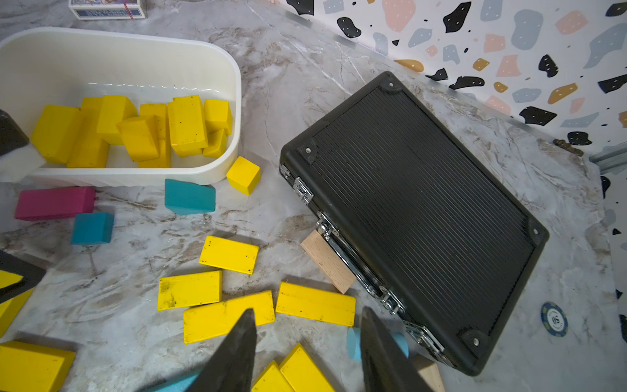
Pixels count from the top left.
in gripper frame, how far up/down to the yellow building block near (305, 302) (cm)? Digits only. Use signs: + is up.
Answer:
-12.5
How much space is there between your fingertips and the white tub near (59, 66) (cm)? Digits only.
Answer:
39.1
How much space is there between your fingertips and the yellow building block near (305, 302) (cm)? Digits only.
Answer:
16.6
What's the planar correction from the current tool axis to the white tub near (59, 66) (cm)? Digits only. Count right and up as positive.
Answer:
(-29.9, 9.9)
